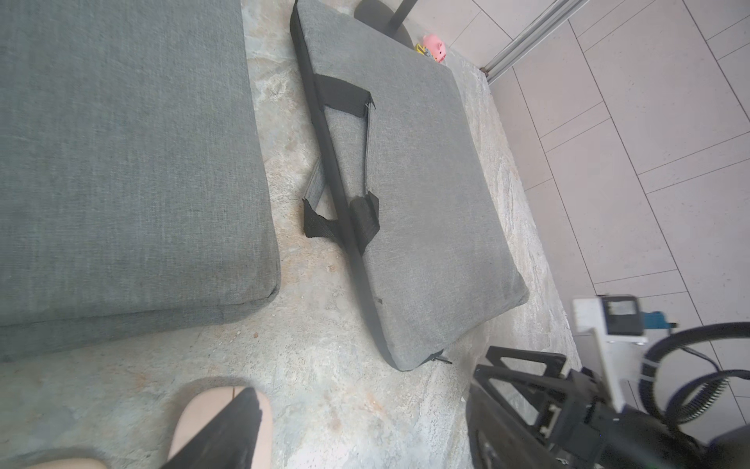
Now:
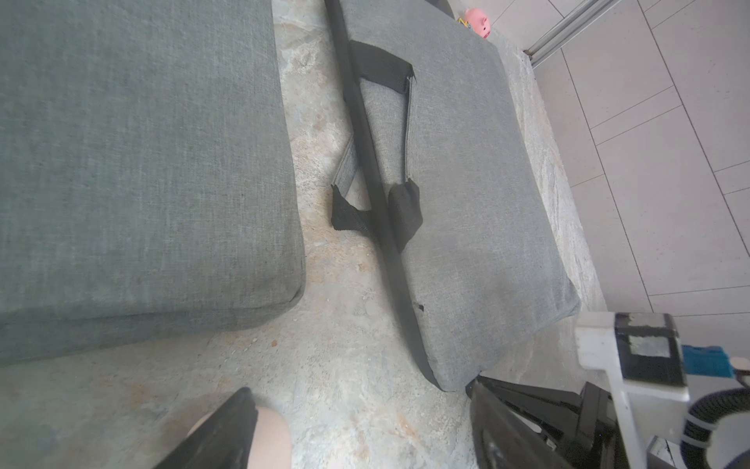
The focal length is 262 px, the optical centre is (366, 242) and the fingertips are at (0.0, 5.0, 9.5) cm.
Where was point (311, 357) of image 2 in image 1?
[288, 345]
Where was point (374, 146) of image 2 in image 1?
[338, 165]
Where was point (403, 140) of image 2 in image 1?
[364, 158]
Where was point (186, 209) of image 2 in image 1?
[178, 224]
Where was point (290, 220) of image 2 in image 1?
[266, 230]
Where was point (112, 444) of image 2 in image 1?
[121, 421]
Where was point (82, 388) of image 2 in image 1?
[93, 375]
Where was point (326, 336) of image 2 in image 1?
[301, 328]
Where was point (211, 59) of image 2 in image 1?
[195, 98]
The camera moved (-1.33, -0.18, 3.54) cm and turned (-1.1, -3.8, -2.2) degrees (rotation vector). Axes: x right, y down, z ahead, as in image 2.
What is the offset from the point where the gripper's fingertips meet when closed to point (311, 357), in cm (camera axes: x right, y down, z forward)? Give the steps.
In image 1: (288, 345)
Lens distortion: small
With the camera's turn undone = (288, 345) rotated by (1.1, 3.8, 2.2) degrees = (303, 335)
Shift in y = 335 − 357 = -22 px
Pixels from centre = 335 − 242 = 93 px
Depth = (focal length × move down − pixels from centre × move ahead) / shift = (262 × (-0.18) − 93 × 3.54) / (-22) = (-47.16 − 329.22) / (-22) = -376.38 / (-22) = 17.1 cm
Right of the camera ≈ -3.6 cm
Down from the camera ≈ 7.0 cm
From the fingertips = (right, down, depth) − fingertips = (-3.6, 7.0, 17.1) − (0.0, 5.0, 9.5) = (-3.6, 2.0, 7.6) cm
If I closed now, would that point be between the fingertips? no
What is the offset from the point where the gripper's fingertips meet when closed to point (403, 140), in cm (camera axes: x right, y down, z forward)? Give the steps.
In image 1: (364, 158)
Lens distortion: small
With the camera's turn undone = (364, 158) rotated by (1.1, 3.8, 2.2) degrees = (385, 153)
Shift in x = 385 − 403 = -18 px
Pixels from centre = 385 − 366 = 19 px
Depth = (focal length × move right − pixels from centre × move ahead) / shift = (262 × (-1.33) − 19 × 3.54) / (-18) = (-348.46 − 67.26) / (-18) = -415.72 / (-18) = 23.1 cm
Right of the camera ≈ 3.3 cm
Down from the camera ≈ -8.4 cm
From the fingertips = (right, down, depth) − fingertips = (3.3, -8.4, 23.1) − (0.0, 5.0, 9.5) = (3.3, -13.4, 13.6) cm
If I closed now, would that point be between the fingertips? no
